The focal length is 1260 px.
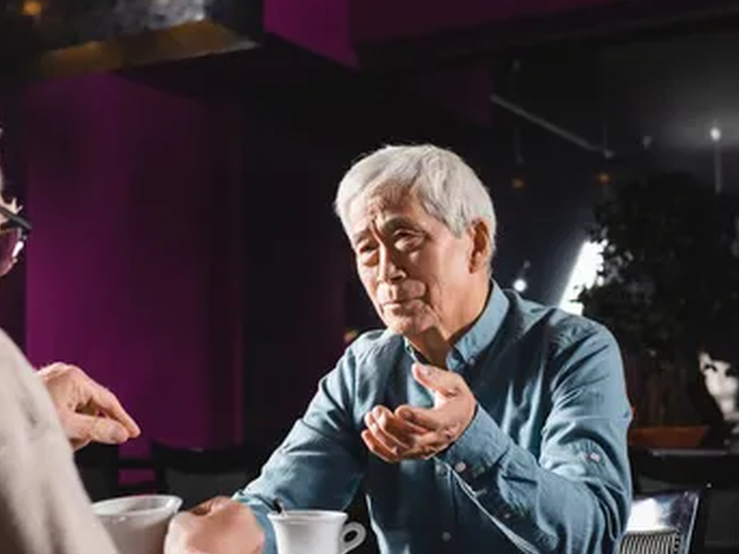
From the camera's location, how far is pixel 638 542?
7.28 ft

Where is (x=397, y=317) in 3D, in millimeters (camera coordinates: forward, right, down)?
(2283, 50, 74)

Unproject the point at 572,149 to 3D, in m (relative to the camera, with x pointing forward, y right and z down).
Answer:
(6.63, 1.04, -0.65)

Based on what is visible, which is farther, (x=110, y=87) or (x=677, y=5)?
(x=110, y=87)

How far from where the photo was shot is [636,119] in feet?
21.5

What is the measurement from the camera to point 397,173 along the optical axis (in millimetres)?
2264

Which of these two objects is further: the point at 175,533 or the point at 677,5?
the point at 677,5

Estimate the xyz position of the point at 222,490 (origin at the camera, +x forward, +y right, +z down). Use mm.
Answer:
(4127, -481, 702)

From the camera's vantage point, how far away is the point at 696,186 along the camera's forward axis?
599 cm

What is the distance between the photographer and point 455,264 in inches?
89.9

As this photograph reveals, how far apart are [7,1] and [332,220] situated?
9.17ft

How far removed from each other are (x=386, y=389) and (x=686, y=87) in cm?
456

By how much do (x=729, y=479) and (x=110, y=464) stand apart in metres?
2.01

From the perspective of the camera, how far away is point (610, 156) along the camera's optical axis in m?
6.59

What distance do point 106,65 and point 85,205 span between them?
1.91 metres

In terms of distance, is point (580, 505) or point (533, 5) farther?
point (533, 5)

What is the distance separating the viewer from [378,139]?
21.4 ft

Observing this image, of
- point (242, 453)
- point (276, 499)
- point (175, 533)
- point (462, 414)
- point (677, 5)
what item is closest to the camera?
point (175, 533)

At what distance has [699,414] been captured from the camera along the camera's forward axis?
19.2 ft

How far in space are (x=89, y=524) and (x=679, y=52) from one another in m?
5.90

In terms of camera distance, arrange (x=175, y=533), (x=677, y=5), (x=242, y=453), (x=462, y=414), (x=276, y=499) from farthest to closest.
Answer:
(x=677, y=5), (x=242, y=453), (x=276, y=499), (x=462, y=414), (x=175, y=533)

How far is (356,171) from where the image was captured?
2.30 meters

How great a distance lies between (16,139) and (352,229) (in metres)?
3.80
